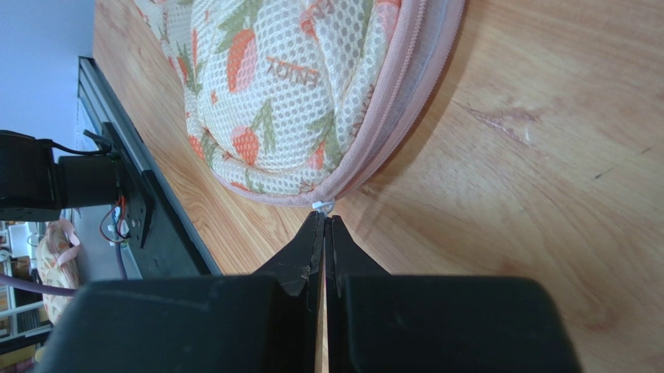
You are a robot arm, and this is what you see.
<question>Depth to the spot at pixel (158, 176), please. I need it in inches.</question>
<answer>about 14.8 in</answer>
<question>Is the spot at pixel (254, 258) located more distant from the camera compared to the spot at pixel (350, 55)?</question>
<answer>yes</answer>
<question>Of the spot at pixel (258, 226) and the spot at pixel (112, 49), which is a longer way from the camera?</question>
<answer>the spot at pixel (112, 49)</answer>
